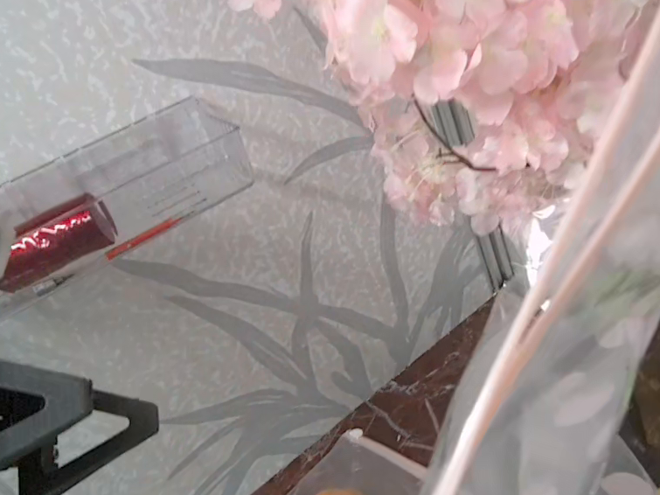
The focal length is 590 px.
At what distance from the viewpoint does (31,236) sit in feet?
1.83

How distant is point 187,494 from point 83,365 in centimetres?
20.5

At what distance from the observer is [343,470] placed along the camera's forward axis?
0.63 meters

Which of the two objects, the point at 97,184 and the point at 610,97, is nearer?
the point at 610,97

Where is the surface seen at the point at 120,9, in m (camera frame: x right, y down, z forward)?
(-0.204, -0.216, 0.655)

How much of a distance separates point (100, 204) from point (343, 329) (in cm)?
35.9

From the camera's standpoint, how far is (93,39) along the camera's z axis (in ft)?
2.12

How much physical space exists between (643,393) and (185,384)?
517mm

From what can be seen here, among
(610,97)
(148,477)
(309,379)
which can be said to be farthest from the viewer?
(309,379)

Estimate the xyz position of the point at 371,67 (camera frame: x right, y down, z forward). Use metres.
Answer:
(0.022, -0.078, 0.295)

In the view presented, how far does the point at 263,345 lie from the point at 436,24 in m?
0.54

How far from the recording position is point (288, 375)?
2.582 ft

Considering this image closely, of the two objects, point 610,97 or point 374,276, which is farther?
point 374,276

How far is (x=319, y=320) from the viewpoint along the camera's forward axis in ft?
2.61

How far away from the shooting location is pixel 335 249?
2.600ft

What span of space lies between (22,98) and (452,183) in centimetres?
42.2

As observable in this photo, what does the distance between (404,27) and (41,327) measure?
1.750 ft

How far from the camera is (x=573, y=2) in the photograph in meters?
0.28

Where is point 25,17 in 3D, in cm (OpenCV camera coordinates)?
(-27.9, -19.4, 62.2)

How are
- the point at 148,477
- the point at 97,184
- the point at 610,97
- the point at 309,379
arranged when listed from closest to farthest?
the point at 610,97, the point at 97,184, the point at 148,477, the point at 309,379

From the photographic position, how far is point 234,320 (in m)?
0.75

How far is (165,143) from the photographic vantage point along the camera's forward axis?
0.65m

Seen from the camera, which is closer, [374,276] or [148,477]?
[148,477]
